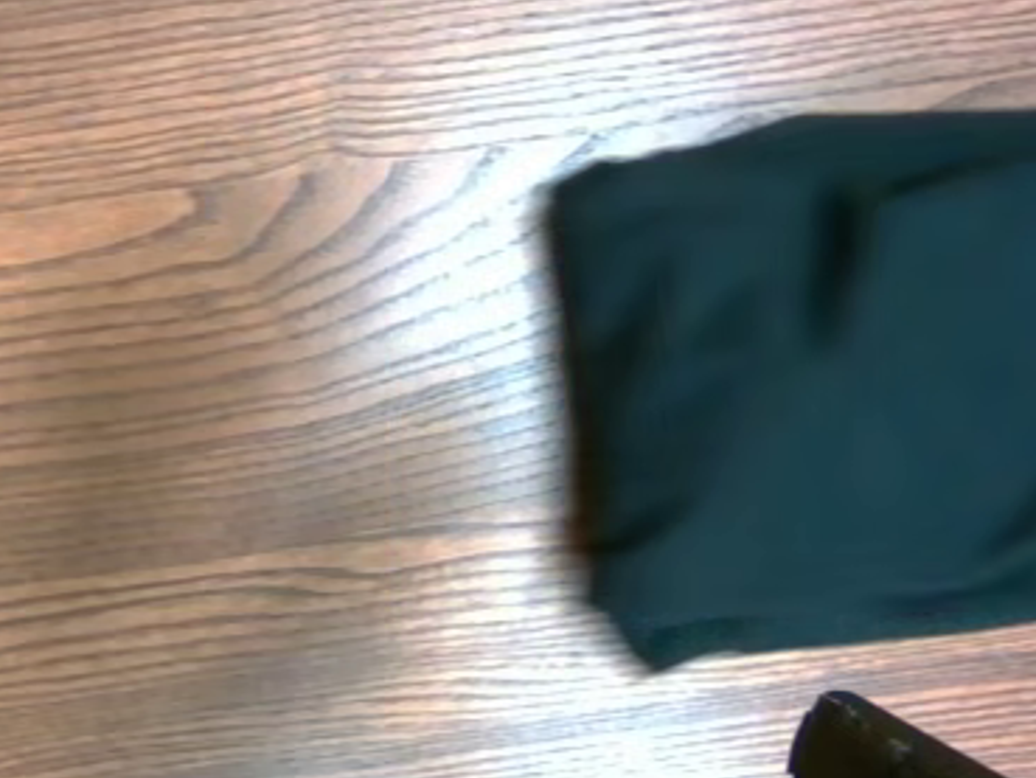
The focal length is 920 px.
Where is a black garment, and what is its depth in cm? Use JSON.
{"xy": [925, 315], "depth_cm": 29.7}
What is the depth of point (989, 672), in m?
0.313
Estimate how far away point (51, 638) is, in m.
0.306
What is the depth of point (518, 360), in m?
0.301
